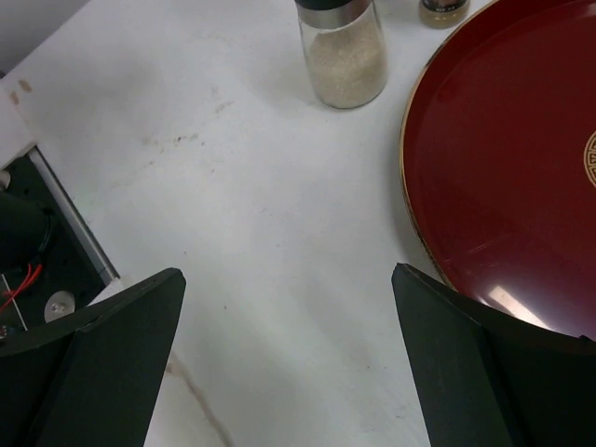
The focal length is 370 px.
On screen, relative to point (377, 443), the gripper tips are higher.
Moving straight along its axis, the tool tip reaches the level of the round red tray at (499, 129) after 5.4 in.
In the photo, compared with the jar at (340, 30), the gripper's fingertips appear lower.
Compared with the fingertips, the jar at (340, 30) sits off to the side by 1.3 in to the right.
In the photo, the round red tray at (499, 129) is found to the right of the gripper.
